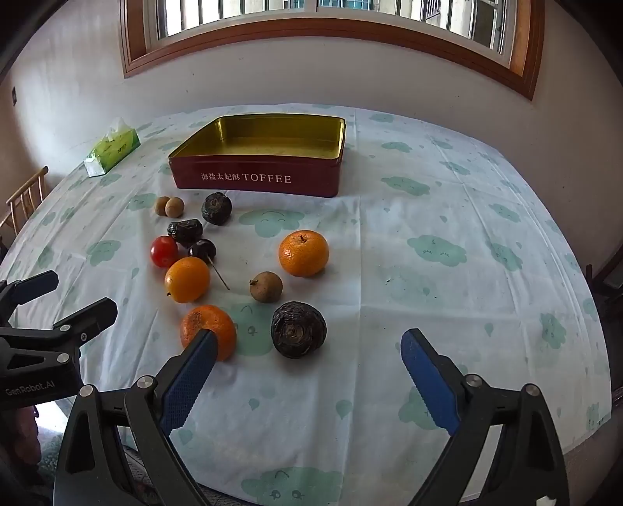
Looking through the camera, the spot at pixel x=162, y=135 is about 46.7 cm away.
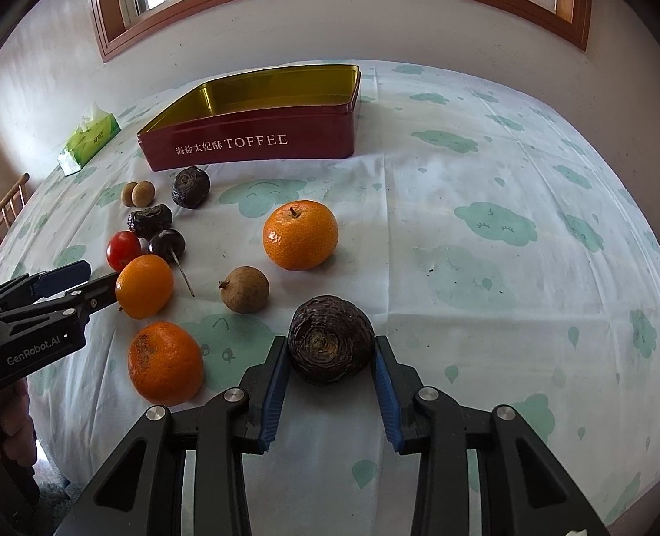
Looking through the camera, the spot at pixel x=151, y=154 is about 22.6 cm away.
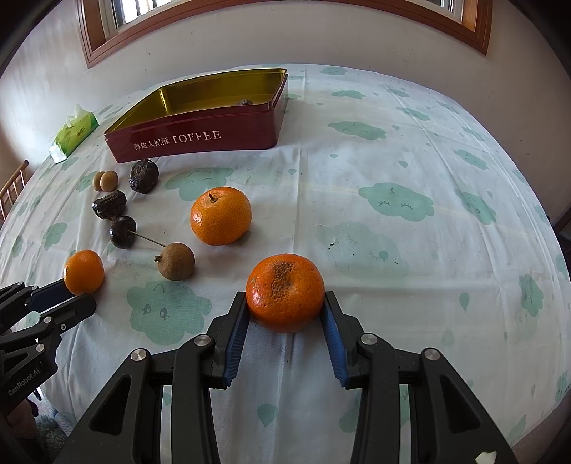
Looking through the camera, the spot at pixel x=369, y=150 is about 21.0 cm away.
